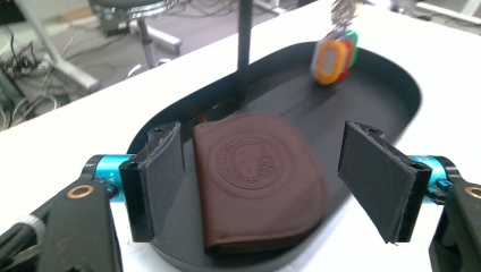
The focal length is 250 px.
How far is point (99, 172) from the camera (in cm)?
8.0
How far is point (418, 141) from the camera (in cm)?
22.9
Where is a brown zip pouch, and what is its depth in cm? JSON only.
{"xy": [261, 175], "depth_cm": 16.8}
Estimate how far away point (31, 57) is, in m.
1.502
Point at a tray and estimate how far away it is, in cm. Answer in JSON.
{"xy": [374, 99], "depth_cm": 26.7}
